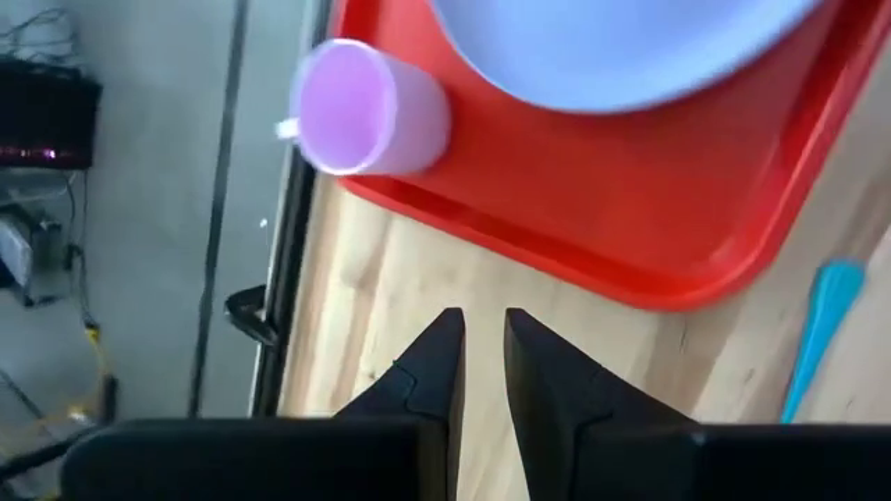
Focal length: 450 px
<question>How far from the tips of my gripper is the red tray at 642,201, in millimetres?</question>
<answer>224mm</answer>
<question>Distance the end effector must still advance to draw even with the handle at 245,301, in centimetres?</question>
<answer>34.0cm</answer>
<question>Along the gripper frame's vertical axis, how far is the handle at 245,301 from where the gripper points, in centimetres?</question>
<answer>down 15.6cm</answer>
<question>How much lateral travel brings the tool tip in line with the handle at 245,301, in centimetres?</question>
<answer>left 22.9cm</answer>
